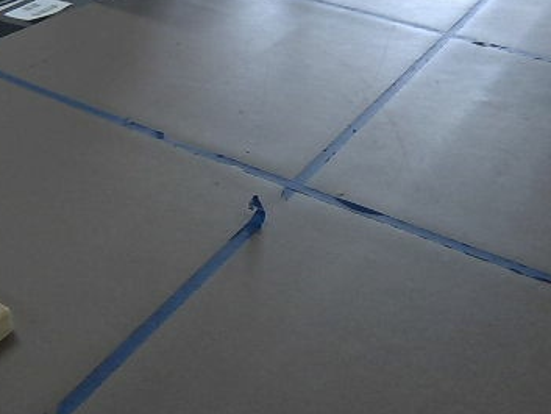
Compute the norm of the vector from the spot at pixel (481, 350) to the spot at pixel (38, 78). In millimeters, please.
497 mm

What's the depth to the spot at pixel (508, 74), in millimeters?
816 mm

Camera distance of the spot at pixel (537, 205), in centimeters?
59.9 cm

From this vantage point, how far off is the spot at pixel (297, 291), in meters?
0.490 m

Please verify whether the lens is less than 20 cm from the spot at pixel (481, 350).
Nope

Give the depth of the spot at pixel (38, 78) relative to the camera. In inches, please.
28.3 in

